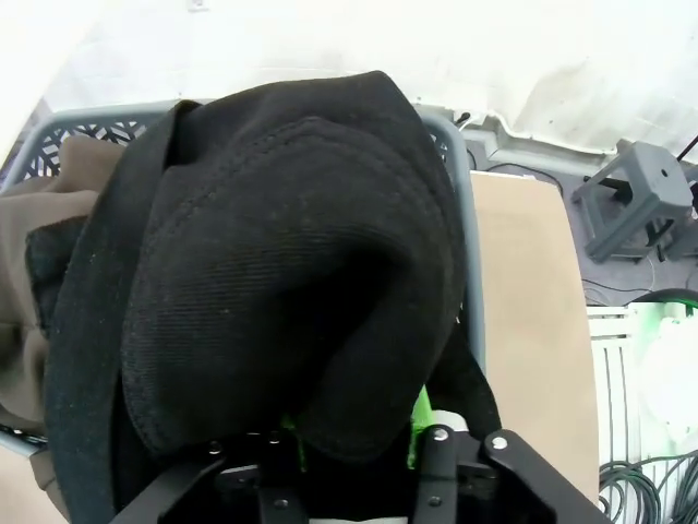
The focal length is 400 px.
From the lens, the black garment near (284, 250) is about 0.073m away.
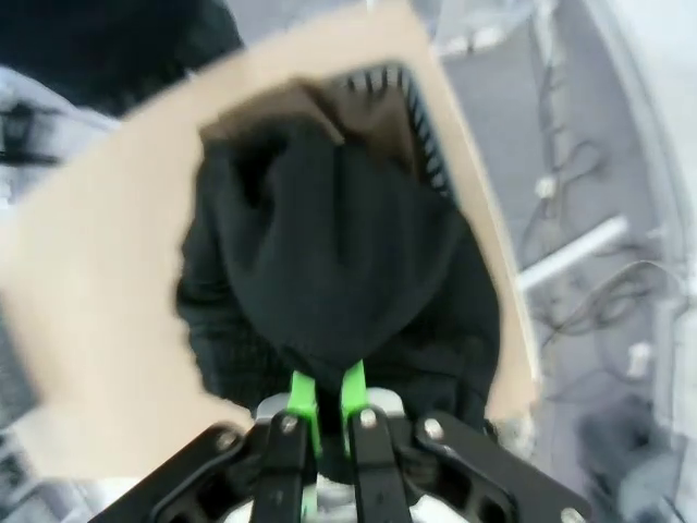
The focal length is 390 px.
From the lens, point (574, 28) is about 1.158m away.
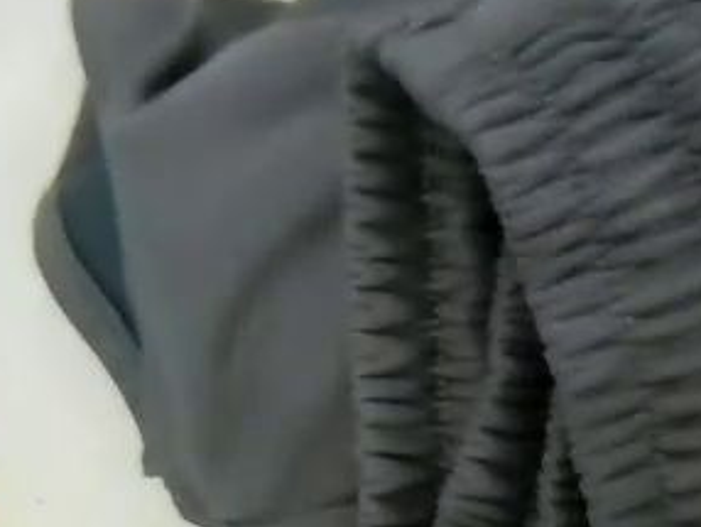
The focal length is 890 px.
From the lens, point (290, 236) is about 0.191m away.
